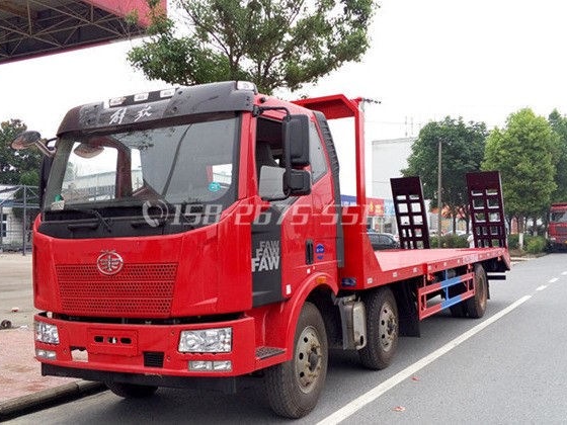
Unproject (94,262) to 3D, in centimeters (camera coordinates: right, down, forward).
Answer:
(-141, 38, 444)

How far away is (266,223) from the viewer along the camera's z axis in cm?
459

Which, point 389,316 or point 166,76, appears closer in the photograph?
point 389,316

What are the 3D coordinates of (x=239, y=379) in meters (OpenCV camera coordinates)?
(-0.34, 1.28, 4.56)

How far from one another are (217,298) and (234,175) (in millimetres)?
897

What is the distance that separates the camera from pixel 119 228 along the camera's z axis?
14.3ft

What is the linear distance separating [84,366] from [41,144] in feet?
6.60

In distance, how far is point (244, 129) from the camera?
4.49 metres

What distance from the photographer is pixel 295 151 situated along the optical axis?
4497 millimetres

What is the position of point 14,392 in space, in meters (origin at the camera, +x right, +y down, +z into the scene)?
(-2.56, 1.71, 5.63)

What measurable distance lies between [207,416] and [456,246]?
2778 centimetres

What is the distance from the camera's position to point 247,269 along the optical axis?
14.3 ft

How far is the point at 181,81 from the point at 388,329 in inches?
225

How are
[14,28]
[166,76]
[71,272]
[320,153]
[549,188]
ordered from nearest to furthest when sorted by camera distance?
[71,272], [320,153], [166,76], [14,28], [549,188]

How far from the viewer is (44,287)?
482 centimetres

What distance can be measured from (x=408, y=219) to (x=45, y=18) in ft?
35.9

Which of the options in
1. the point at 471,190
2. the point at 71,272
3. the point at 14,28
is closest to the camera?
the point at 71,272

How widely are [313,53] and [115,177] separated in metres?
7.06

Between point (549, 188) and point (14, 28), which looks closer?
point (14, 28)

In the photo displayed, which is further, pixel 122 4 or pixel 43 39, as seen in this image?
pixel 43 39

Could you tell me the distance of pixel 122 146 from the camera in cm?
480

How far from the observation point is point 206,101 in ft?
15.0

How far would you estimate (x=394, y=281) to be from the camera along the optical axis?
264 inches
